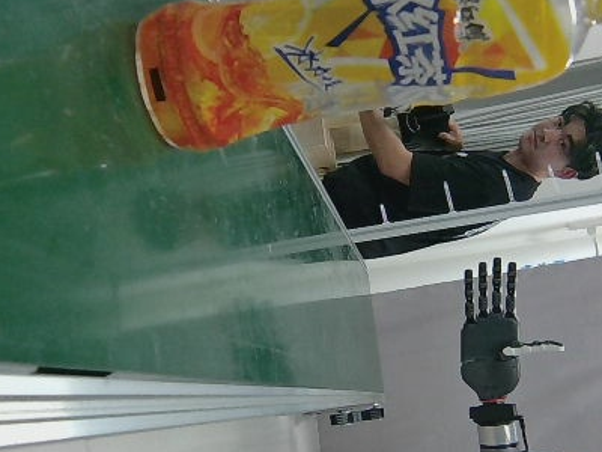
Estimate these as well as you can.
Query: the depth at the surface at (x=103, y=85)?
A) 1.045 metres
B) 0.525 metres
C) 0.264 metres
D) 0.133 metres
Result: C
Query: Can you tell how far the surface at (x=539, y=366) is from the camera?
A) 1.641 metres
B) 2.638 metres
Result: A
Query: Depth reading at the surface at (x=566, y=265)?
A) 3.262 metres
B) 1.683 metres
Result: B
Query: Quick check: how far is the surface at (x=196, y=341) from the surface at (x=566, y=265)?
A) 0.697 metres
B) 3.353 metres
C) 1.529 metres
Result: C
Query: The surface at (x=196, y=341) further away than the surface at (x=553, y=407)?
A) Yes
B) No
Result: B
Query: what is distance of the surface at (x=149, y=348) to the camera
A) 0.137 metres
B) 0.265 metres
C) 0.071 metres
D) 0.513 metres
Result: B
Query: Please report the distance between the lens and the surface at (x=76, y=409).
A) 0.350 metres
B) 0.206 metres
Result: B
